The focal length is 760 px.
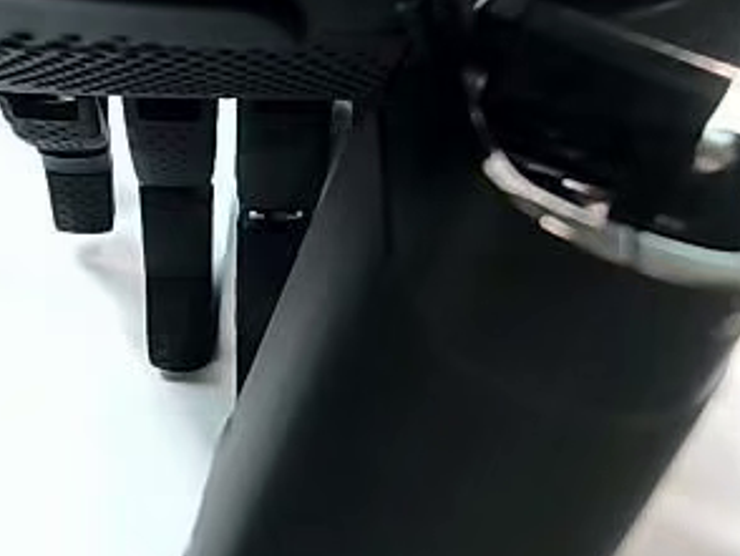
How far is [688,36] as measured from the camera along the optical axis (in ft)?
0.191

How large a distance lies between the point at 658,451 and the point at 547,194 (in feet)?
0.070

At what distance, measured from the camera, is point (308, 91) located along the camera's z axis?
7.8cm

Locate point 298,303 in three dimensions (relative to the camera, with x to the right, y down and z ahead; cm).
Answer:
(-0.6, 0.2, 6.7)

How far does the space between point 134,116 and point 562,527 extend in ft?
0.264

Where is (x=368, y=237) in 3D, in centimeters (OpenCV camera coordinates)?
(0.0, -0.3, 5.7)

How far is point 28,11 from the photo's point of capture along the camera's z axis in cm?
5.8

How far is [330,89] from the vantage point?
0.251ft

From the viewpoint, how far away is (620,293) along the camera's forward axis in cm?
5.5

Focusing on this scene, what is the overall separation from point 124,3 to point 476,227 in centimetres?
3.2

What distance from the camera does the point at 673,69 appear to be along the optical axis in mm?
56

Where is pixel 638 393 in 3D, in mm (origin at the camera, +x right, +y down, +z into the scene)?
(18, 8, 58)

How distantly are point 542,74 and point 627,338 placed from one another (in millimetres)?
19

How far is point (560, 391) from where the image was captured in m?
0.057

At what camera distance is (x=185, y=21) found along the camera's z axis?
0.061 metres

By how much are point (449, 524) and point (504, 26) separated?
0.122ft

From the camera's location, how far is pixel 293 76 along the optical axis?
0.075m
